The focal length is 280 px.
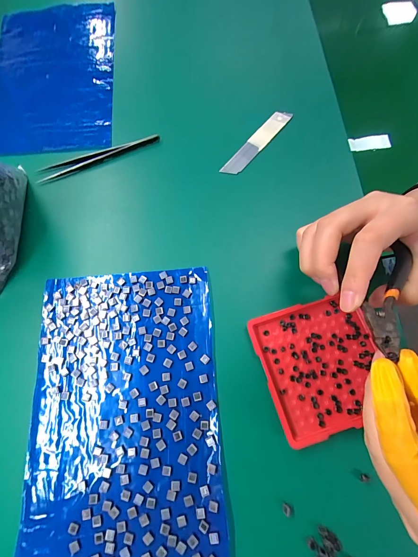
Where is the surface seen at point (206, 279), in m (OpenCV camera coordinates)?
(-0.002, 0.001, 0.255)

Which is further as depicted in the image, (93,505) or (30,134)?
(30,134)

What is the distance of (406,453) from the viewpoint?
0.422 feet

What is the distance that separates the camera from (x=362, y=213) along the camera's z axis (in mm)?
190

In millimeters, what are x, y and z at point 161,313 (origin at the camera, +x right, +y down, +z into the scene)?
(-42, 30, 249)

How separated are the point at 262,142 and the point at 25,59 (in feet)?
0.99

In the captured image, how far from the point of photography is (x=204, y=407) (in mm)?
225

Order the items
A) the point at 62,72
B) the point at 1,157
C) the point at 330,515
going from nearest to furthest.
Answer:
the point at 330,515
the point at 1,157
the point at 62,72

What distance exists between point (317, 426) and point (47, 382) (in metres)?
0.22

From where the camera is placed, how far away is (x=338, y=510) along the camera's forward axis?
0.21 m

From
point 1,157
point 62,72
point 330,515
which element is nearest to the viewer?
point 330,515

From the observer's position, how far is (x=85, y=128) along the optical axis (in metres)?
0.31

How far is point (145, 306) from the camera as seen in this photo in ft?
0.82

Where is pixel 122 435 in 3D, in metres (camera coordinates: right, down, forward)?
(-0.068, 0.123, 0.223)

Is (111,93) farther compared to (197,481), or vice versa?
(111,93)

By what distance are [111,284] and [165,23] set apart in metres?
0.29

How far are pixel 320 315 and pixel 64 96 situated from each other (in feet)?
1.19

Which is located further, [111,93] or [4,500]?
[111,93]

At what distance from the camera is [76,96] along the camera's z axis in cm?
32.4

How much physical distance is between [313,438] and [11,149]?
40.0cm

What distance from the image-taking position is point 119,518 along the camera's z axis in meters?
0.21

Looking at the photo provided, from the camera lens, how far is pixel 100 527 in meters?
0.21

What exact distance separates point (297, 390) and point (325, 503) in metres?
0.08
